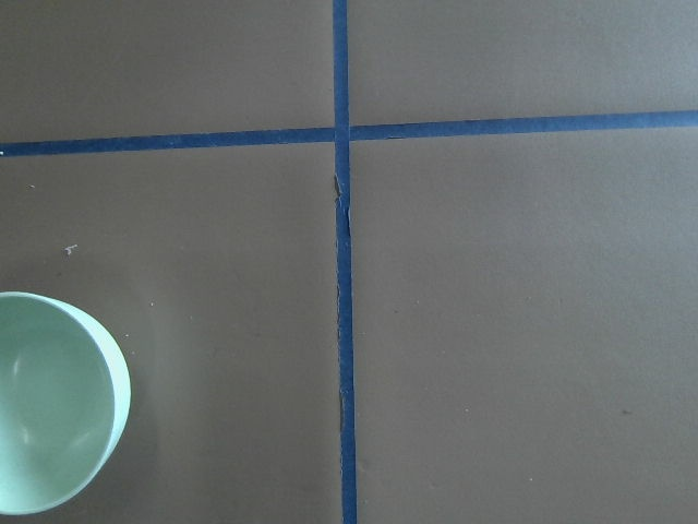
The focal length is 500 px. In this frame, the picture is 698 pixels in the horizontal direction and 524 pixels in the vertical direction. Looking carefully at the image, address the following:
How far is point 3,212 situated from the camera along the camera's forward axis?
0.37 meters

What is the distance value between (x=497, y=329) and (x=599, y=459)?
0.11 m

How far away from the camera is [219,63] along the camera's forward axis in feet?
1.18

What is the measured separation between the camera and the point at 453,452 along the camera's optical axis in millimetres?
345

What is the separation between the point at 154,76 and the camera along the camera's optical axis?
1.192 ft

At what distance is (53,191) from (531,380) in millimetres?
365

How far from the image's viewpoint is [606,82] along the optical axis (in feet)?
1.12

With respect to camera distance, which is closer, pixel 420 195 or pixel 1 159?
pixel 420 195

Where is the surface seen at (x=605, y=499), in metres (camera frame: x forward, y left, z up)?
(0.337, -0.171, -0.160)

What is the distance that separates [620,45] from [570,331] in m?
0.20

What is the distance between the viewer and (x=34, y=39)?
0.37 metres

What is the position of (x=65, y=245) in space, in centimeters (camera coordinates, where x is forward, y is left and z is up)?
(36.7, 20.7, 1.1)

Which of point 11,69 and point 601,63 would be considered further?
point 11,69

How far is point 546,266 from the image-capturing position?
0.34m

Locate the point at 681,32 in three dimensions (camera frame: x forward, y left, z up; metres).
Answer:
(0.337, -0.222, 0.153)

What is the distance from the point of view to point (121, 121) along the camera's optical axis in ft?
1.20

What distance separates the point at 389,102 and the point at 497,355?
189 mm

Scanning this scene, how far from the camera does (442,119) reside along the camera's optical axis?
0.35 metres

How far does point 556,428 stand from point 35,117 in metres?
0.43

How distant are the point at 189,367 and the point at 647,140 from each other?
0.35 m
